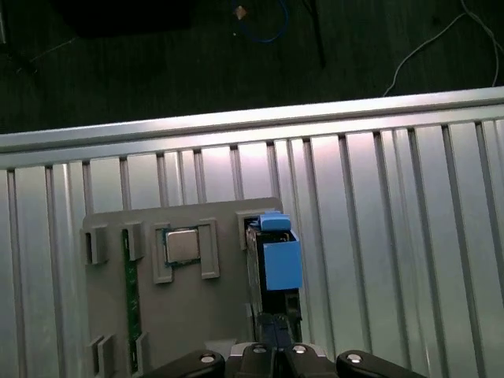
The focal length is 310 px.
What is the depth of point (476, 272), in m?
0.338
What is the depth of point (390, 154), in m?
0.344
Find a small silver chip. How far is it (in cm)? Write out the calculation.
Location: (183, 248)
Edges: (165, 247), (198, 244)
Apparent span = √((198 − 165)² + (247 − 244)²) = 33 px
Actual span ≈ 3.2 cm
Depth = focal length × actual span ÷ apparent span = 310 × 3.2 ÷ 33 = 30.1 cm
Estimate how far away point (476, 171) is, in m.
0.345
